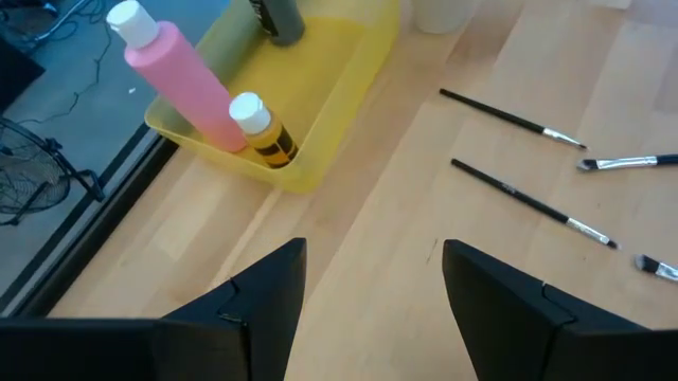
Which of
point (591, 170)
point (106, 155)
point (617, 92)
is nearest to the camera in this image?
point (591, 170)

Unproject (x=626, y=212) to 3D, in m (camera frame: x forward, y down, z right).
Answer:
(0.265, 0.014, 0.223)

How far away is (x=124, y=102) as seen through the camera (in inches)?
72.19

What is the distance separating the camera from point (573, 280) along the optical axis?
254 millimetres

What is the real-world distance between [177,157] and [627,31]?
492 mm

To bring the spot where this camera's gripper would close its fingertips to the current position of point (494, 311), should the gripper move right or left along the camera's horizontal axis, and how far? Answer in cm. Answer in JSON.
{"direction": "right", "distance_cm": 2.4}

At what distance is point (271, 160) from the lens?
316 mm

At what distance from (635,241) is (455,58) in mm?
235

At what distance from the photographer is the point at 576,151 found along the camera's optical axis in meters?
0.294

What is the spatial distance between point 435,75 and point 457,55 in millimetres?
34

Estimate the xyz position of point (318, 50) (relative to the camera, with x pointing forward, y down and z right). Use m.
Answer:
(0.422, -0.177, -0.029)

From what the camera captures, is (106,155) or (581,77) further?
(106,155)

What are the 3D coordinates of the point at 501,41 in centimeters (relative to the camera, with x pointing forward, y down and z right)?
(36.2, -16.2, 17.0)

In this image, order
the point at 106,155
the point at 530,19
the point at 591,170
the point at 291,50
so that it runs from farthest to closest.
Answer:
the point at 106,155 → the point at 291,50 → the point at 530,19 → the point at 591,170

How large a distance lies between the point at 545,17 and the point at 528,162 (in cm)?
18.0

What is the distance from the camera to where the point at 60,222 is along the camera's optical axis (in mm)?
1563

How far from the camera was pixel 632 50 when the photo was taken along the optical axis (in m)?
0.322

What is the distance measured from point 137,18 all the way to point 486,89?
0.311m

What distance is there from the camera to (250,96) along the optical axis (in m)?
0.273

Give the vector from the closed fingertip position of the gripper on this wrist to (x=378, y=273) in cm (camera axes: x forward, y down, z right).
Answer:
(18.2, 4.9, 2.1)

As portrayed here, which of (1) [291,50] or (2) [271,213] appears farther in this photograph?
(1) [291,50]

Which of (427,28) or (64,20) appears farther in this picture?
(64,20)

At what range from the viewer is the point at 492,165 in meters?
0.308

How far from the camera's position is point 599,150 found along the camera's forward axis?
0.952ft

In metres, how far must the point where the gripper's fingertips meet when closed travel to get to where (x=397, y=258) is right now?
0.191

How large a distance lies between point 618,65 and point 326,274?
1.099ft

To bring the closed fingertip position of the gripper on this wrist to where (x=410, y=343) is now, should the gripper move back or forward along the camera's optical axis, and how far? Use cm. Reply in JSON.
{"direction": "forward", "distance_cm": 15.4}
